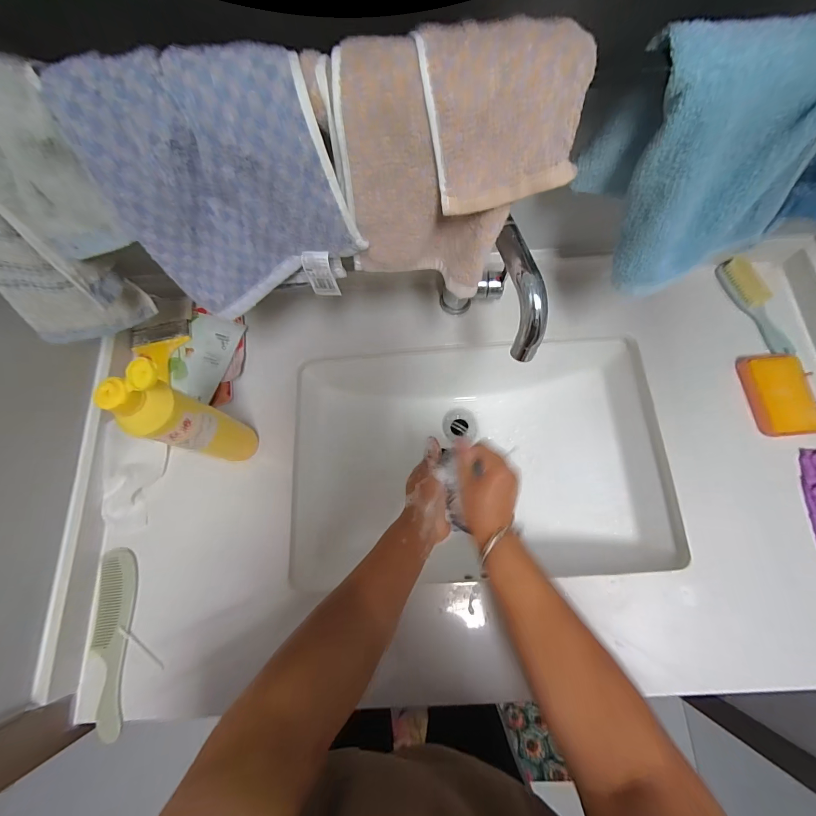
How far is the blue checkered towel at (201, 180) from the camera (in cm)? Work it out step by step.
Endpoints: (92, 53), (236, 316)
Actual span ≈ 24.0 cm
Span in the image = √((236 − 92)² + (316 − 53)²) = 300 px
Focal length ≈ 360 px
Depth = focal length × actual span ÷ span in the image = 360 × 24.0 ÷ 300 = 28.8 cm
